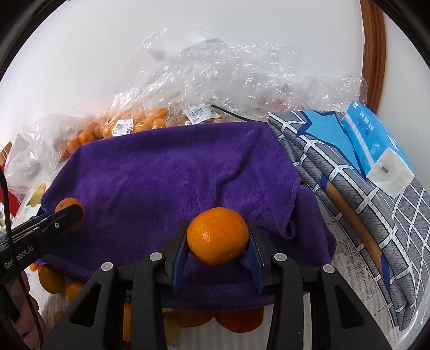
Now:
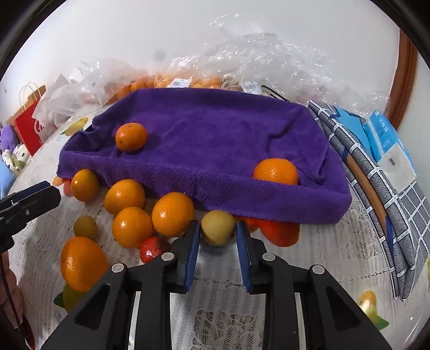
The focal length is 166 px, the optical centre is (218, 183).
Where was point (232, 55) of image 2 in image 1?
[174, 76]
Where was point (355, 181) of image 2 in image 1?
[340, 214]
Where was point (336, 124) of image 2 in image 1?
[307, 143]
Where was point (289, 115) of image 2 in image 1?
[244, 142]
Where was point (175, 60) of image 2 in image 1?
[116, 97]
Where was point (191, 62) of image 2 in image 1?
[132, 96]
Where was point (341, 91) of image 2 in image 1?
[308, 86]
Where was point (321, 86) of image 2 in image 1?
[283, 87]
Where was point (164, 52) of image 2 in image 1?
[105, 90]
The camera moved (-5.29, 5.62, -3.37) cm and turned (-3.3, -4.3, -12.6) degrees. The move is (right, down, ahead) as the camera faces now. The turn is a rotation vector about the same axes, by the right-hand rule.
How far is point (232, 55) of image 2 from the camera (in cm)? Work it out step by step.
Same point in image 1: (174, 76)
Lens distortion: too large to triangulate
Depth by eye ≈ 31.2 cm
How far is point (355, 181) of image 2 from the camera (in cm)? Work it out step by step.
Same point in image 1: (340, 214)
Lens distortion: too large to triangulate
Depth by eye ≈ 16.4 cm
